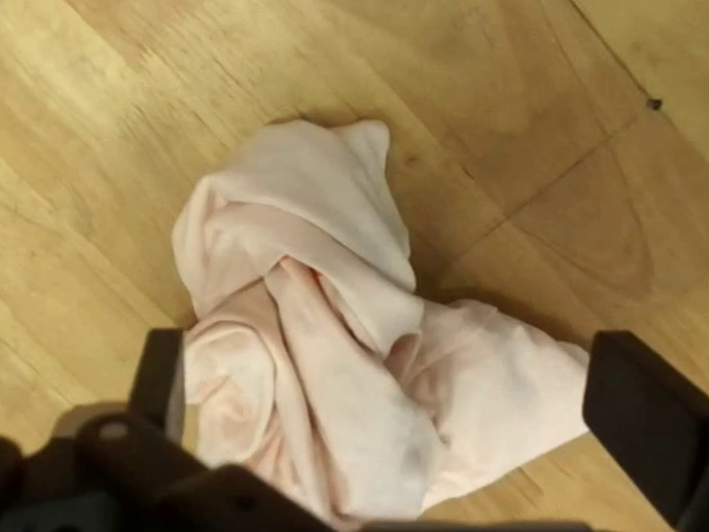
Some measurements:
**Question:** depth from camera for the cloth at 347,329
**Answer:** 31.0 cm.

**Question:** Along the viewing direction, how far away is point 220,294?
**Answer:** 33.2 cm.

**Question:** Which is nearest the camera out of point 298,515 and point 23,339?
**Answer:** Point 298,515.

